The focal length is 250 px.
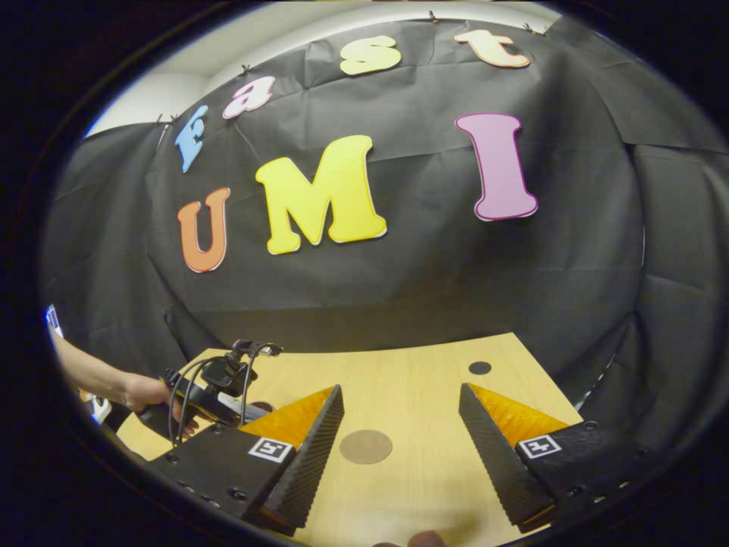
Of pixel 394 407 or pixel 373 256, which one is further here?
pixel 373 256

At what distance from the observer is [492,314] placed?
56.5 centimetres

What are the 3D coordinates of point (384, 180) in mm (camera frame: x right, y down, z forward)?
(41, -247, 547)

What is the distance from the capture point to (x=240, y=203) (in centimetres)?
66.1

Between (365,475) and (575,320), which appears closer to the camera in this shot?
(365,475)

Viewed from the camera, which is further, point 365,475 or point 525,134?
point 525,134

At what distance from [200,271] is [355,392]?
674 mm

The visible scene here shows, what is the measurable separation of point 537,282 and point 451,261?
0.766ft

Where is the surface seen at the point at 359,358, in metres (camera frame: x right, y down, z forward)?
(-0.017, 0.253, 0.626)

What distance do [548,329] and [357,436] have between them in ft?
1.897

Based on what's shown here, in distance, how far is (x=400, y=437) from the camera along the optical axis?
32.5cm

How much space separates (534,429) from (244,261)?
0.766 meters

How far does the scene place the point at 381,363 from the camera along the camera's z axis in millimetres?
583

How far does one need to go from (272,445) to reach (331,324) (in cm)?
60.4

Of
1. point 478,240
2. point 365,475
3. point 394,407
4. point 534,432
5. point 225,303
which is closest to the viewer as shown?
point 534,432

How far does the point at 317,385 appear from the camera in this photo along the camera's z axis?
0.533m

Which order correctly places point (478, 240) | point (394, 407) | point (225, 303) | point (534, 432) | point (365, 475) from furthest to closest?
point (225, 303)
point (478, 240)
point (394, 407)
point (365, 475)
point (534, 432)

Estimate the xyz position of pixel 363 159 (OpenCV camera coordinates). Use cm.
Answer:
(-1.1, -31.0, 54.7)

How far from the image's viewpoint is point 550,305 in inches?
20.37

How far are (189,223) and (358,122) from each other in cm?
65.5

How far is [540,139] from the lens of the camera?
415 millimetres

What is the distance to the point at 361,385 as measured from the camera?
50.6 cm

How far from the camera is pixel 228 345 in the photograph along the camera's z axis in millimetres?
774
